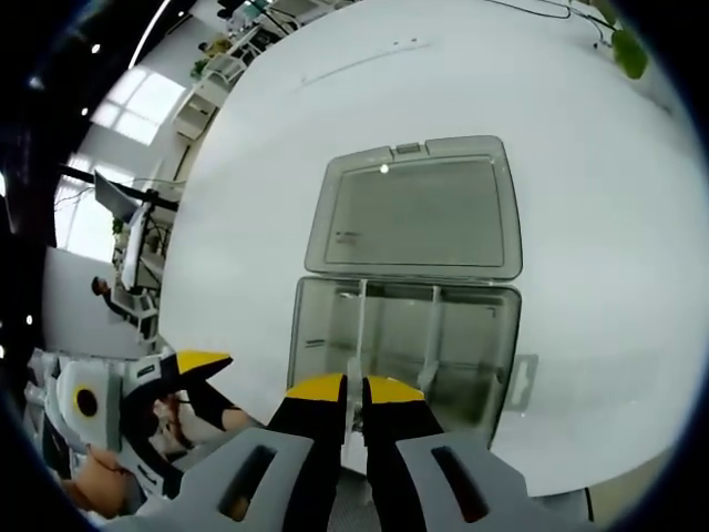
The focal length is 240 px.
Please determine how far apart the lid at pixel x=421, y=212 and the surface at x=254, y=349 are.
0.251 metres

How far away does the lid at pixel x=421, y=212 sit from the point where this was shot?
0.169 metres

does the camera sit more than 0.3 metres from the box at pixel x=305, y=334
No

So which is further, the surface at x=308, y=338 or the surface at x=254, y=349?
The surface at x=254, y=349

Need depth of the surface at x=330, y=112 from the camera.
0.282 metres

how much farther is the surface at x=234, y=125 compared to the surface at x=343, y=184
0.259 metres

What's the distance from my viewpoint to the surface at x=334, y=278?
0.175 metres

Determine whether the surface at x=468, y=184 is located at a distance greater than 0.11 metres from the camera.
Yes

